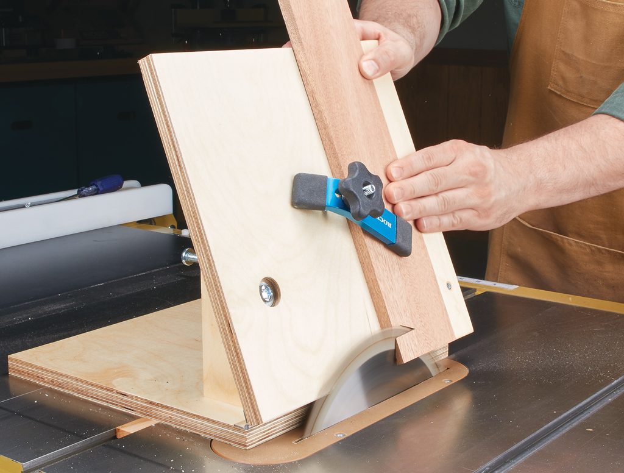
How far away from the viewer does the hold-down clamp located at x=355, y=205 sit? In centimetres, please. 107.1 cm.
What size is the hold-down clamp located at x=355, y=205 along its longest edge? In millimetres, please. 134 mm.
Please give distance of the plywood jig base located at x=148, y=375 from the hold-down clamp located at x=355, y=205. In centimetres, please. 29.3 cm.
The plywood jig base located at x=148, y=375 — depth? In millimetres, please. 1133 mm.
